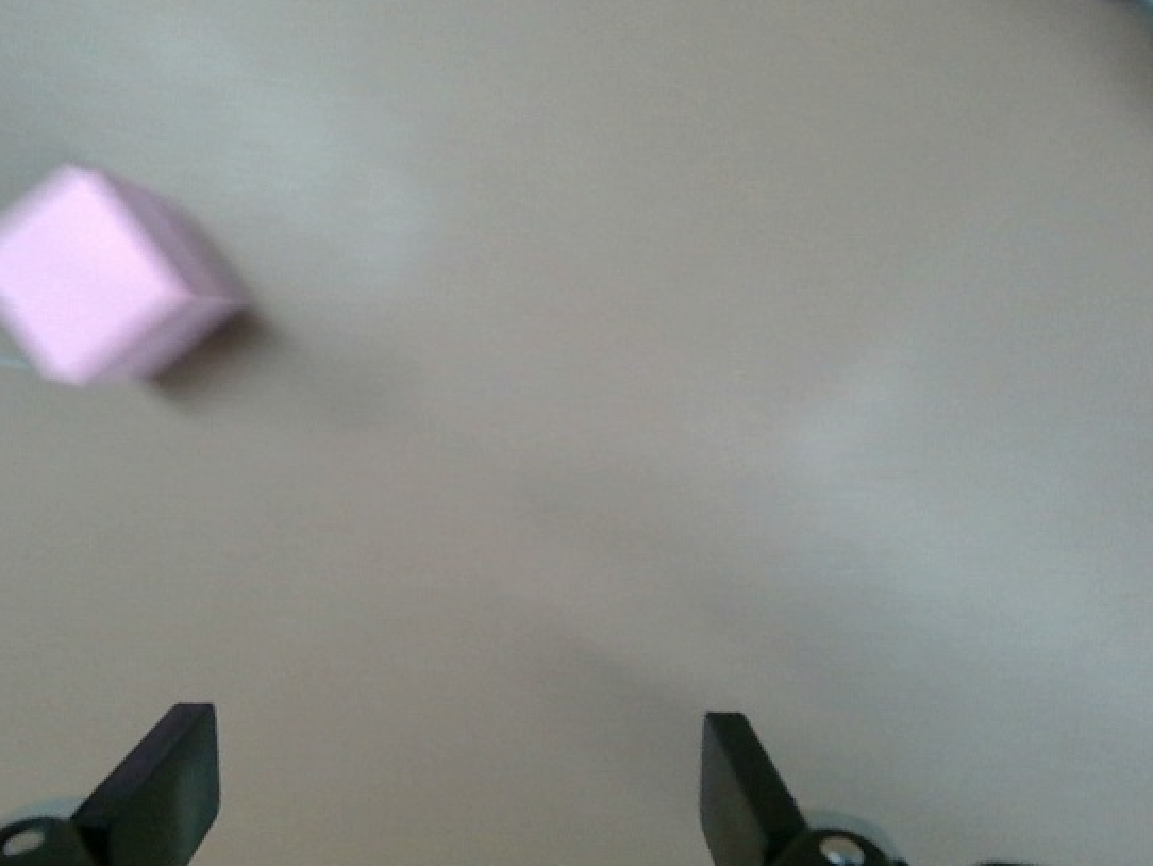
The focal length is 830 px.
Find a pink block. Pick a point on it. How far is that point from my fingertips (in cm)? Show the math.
Where the fingertips would meet: at (461, 752), depth ~ 16.4 cm
Pink block: at (96, 277), depth ~ 30.7 cm
Forward = object depth - fingertip depth = 30.7 - 16.4 = 14.3 cm
Right of the fingertips ~ -14.6 cm
Down from the fingertips ~ -12.4 cm
Total distance = sqrt(forward**2 + right**2 + down**2) = sqrt(14.3**2 + (-14.6)**2 + (-12.4)**2) = 23.9 cm
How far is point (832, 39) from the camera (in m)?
0.35
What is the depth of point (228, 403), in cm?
37.6
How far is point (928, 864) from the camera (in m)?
0.39
